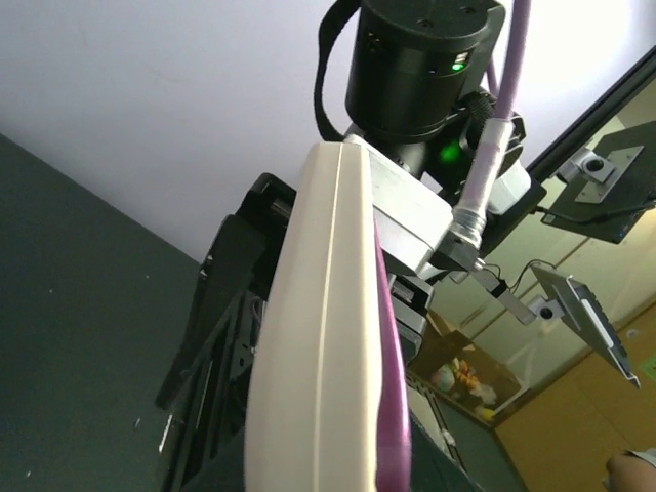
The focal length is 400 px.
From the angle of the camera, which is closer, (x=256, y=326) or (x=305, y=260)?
(x=305, y=260)

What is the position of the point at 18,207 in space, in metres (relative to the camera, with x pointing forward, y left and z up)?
(0.483, 0.376, 0.050)

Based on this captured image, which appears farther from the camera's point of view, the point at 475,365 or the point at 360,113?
the point at 475,365

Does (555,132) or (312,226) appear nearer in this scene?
(312,226)

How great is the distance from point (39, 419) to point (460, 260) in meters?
0.365

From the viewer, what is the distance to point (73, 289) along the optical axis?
44.8 centimetres

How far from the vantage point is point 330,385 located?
5.3 cm

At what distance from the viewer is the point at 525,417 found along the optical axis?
3.404 metres

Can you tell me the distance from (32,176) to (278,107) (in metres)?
0.365

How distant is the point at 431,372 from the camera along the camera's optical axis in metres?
3.325

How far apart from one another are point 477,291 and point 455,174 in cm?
297.1

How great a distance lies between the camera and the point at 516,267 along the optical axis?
281.7 cm

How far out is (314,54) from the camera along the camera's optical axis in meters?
0.630

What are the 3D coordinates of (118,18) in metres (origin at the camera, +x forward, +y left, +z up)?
(0.578, 0.306, 0.333)

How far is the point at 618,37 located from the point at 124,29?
77.6 centimetres

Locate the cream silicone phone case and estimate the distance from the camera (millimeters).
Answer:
[317, 339], 58 millimeters

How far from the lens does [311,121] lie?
0.672m

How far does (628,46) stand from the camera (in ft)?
2.164
